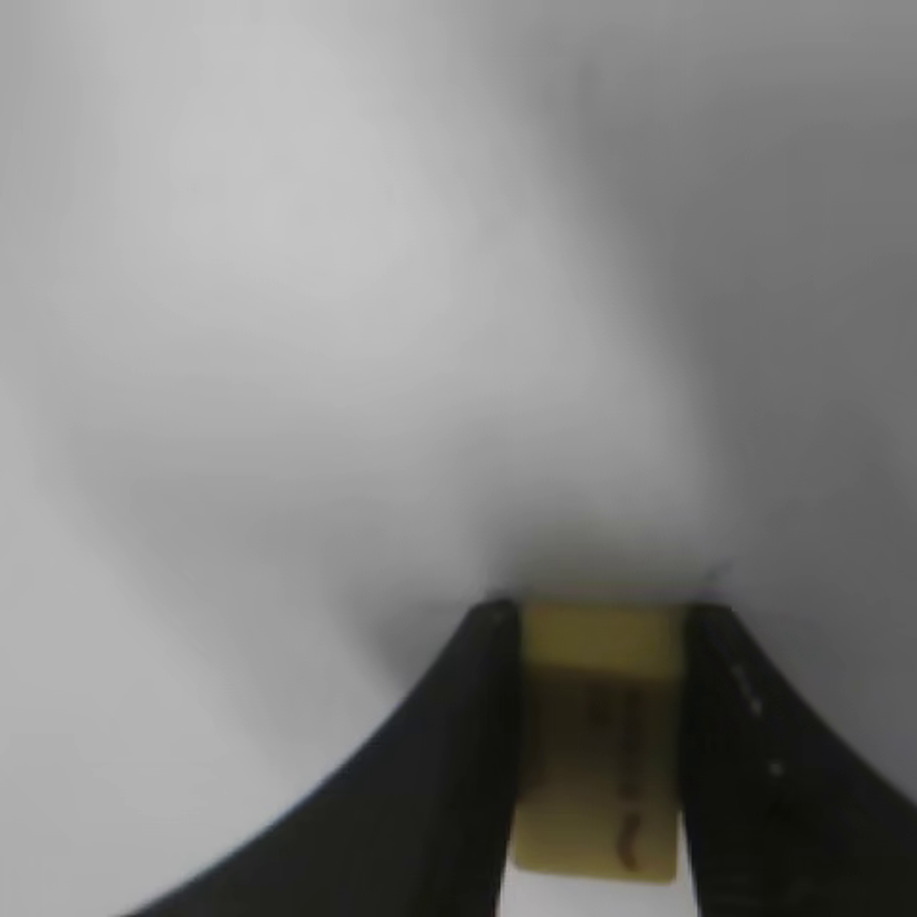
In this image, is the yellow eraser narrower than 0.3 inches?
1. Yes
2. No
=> 2
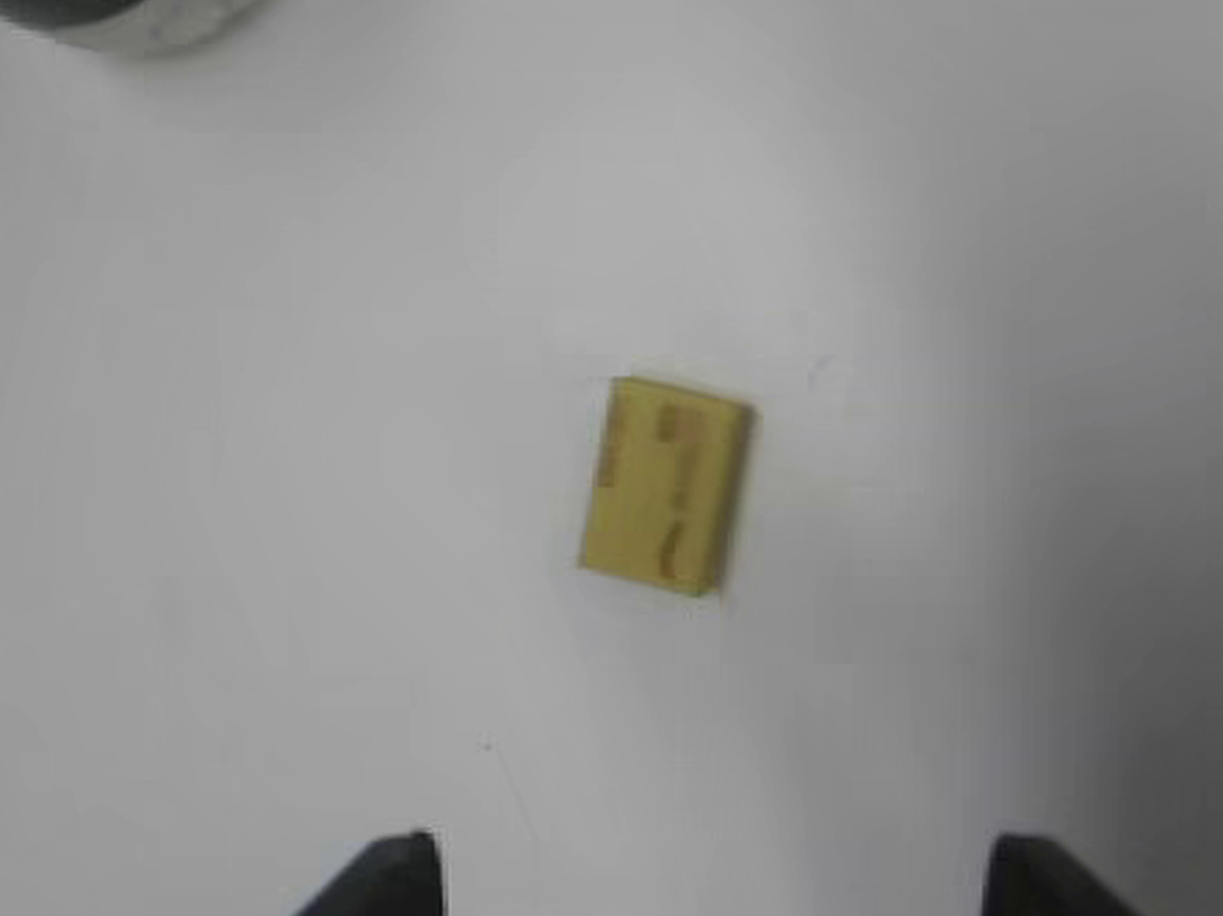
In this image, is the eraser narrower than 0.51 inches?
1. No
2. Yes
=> 1
